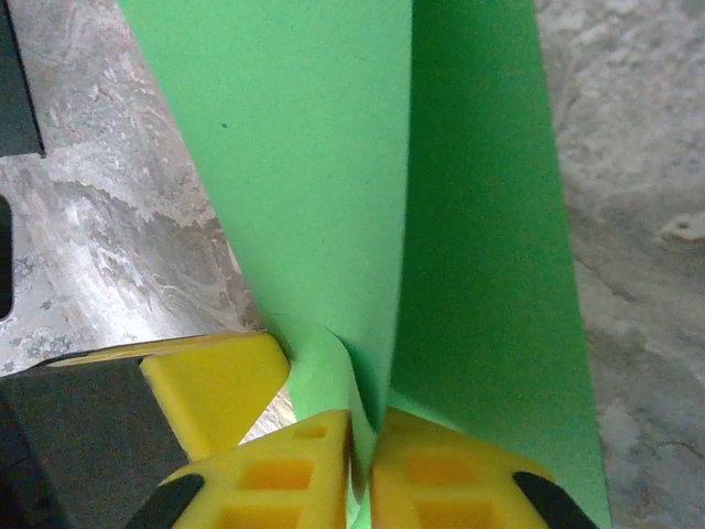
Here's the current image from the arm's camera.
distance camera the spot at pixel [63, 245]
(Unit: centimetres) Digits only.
36.6
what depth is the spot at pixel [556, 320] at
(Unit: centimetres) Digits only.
6.7
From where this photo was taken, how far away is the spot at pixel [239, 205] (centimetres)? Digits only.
12.2
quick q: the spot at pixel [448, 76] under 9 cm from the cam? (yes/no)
Yes
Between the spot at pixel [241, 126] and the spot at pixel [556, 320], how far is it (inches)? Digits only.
3.3
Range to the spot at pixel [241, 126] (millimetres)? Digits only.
106
